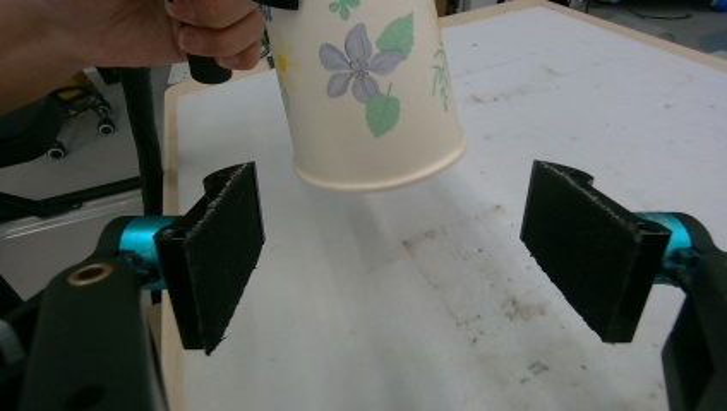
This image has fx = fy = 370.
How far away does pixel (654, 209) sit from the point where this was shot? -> 23.9 cm or so.
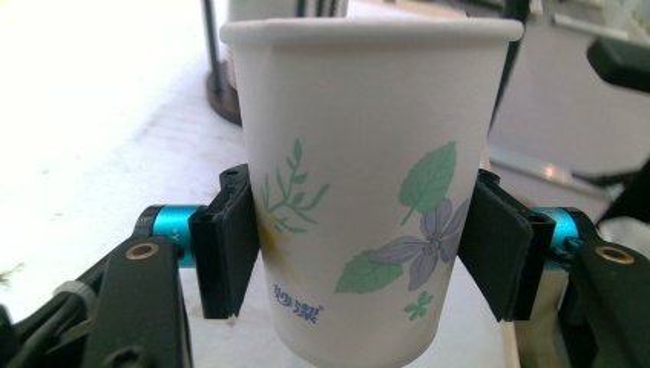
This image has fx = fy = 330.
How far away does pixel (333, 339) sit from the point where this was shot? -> 8.4 cm or so.
